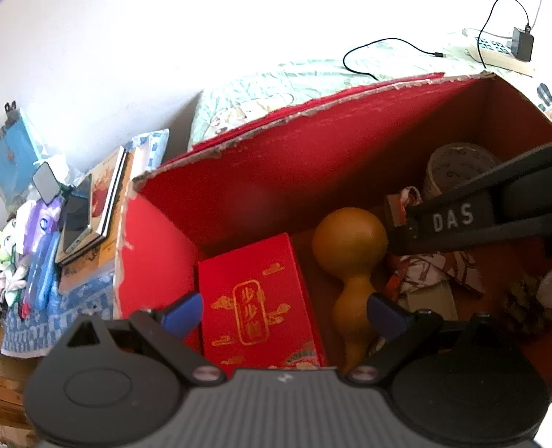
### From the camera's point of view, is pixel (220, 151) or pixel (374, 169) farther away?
pixel (374, 169)

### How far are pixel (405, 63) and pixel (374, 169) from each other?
43 cm

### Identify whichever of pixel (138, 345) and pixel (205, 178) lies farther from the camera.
pixel (205, 178)

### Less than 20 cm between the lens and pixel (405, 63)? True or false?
false

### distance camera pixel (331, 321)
19 cm

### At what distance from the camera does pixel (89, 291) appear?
29 cm

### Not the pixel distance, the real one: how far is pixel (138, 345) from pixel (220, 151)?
11 cm

